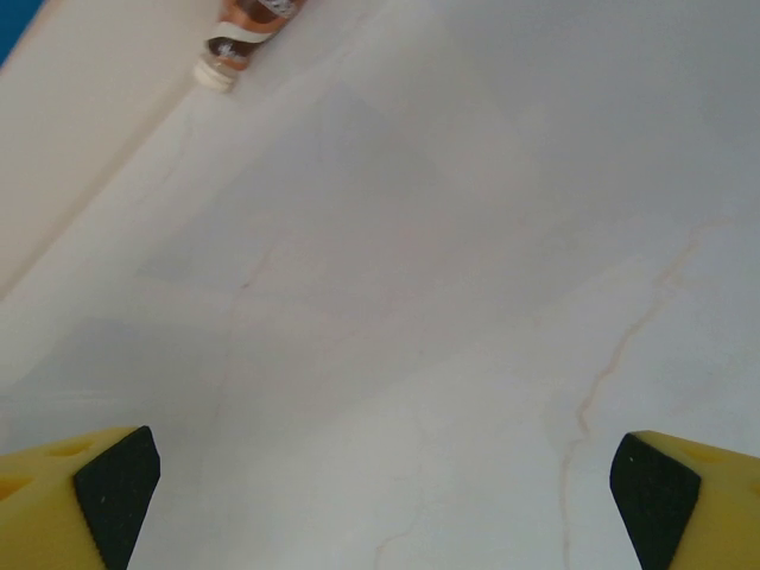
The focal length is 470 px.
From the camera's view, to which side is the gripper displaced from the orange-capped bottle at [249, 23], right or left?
right
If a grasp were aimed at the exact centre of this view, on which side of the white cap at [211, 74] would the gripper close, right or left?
right
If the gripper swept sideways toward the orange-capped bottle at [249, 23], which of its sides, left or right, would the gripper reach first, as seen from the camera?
right
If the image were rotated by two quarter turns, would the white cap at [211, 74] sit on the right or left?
right
